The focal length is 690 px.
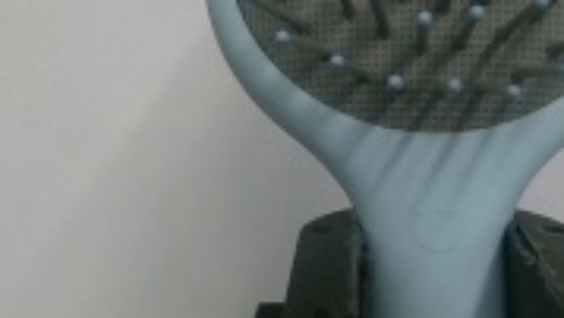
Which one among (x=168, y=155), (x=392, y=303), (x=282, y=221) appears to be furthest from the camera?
(x=168, y=155)

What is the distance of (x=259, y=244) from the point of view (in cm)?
23.0

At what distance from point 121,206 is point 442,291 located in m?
0.184

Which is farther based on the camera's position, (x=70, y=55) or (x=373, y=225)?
(x=70, y=55)

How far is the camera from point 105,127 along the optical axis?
0.268 meters

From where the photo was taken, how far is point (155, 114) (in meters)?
0.264

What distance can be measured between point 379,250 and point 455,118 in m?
0.020

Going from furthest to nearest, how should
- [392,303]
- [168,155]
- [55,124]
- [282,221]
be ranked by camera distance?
[55,124], [168,155], [282,221], [392,303]

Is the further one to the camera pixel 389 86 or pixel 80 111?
pixel 80 111

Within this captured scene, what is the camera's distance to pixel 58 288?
0.247 m

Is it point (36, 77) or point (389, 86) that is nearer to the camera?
point (389, 86)

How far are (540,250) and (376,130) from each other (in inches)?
1.03

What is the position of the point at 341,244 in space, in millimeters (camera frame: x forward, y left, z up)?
(90, -8, -11)

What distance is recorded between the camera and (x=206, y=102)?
25.9 centimetres

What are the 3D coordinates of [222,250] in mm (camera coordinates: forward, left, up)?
(234, 19, -31)

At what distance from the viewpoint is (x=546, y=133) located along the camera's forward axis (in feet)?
0.286

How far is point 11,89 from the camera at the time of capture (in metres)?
0.289

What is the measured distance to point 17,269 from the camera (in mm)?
255

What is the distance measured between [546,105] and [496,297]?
26mm

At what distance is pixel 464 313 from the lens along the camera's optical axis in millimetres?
85

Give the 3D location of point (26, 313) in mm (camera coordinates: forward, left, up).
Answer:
(246, 87, -54)

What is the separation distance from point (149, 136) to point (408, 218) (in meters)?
0.184

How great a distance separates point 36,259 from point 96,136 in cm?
5.0
